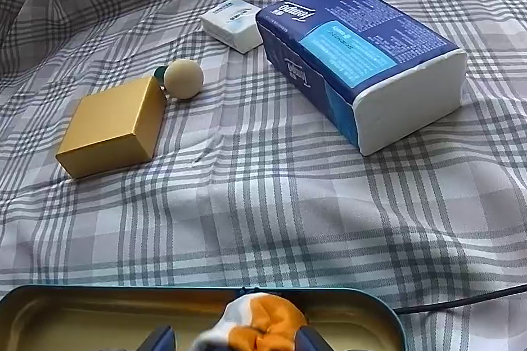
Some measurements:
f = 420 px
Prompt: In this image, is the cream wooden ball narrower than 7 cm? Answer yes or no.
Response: yes

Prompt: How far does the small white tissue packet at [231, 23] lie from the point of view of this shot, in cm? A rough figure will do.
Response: approximately 40 cm

